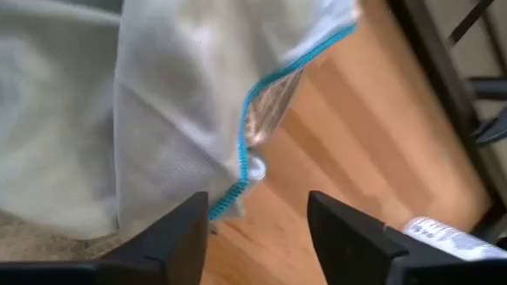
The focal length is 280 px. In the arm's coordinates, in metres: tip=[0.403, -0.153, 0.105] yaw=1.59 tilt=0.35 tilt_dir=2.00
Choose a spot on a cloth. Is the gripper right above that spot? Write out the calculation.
Cloth: pixel (69, 168)
Spot straight below the gripper: (235, 178)
Offset right in the picture ≈ -0.081 m
Offset up in the picture ≈ 0.004 m
Picture right, in the arm's axes = (cos(yaw), sin(yaw)) = (cos(1.59), sin(1.59)) = (-0.019, 1.000)
Picture up, in the arm's axes = (-sin(yaw), cos(yaw)) = (-1.000, -0.019)
Move = offset right × picture right + offset up × picture up = -0.081 × (-0.019, 1.000) + 0.004 × (-1.000, -0.019) = (-0.002, -0.081) m
Goal = tip + move = (0.403, -0.153) + (-0.002, -0.081) = (0.401, -0.234) m
Distance to move = √((-0.002)² + (-0.081)²) = 0.081 m
Lined up (within 0.02 m)? 0.081 ≥ 0.02, so no
